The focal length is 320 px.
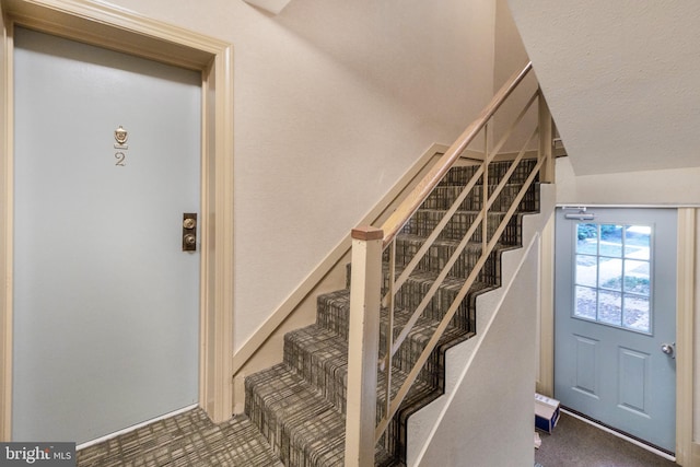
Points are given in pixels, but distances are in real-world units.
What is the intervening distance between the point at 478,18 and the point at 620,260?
244cm

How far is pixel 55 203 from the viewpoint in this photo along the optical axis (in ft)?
4.32

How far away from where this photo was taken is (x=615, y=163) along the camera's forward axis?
178cm

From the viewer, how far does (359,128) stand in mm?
2057

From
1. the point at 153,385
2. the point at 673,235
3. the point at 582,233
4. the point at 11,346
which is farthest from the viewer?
the point at 582,233

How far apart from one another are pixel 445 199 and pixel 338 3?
1.37 metres

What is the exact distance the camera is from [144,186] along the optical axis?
4.86 feet

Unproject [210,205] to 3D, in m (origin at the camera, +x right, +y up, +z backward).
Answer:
(-0.67, 0.14, -1.55)

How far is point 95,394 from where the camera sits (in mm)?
1411

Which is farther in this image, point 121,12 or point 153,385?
point 153,385

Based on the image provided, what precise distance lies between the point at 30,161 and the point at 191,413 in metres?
1.30

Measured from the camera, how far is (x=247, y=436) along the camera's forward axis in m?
1.43

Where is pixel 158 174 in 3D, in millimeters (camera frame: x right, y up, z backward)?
(-892, 275, -1510)

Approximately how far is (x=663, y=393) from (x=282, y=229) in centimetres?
319

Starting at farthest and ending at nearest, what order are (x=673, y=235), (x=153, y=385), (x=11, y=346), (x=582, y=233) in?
(x=582, y=233)
(x=673, y=235)
(x=153, y=385)
(x=11, y=346)

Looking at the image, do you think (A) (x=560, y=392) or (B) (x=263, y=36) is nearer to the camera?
(B) (x=263, y=36)

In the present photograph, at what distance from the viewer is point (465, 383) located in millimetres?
1344

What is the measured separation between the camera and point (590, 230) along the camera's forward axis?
2.89 meters

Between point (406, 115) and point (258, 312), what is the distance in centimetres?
167

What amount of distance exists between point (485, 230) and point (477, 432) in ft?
2.95

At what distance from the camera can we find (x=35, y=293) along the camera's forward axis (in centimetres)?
129

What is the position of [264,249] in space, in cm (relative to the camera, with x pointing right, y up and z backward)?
(-44, -8, -167)

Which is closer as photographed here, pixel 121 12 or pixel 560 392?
pixel 121 12
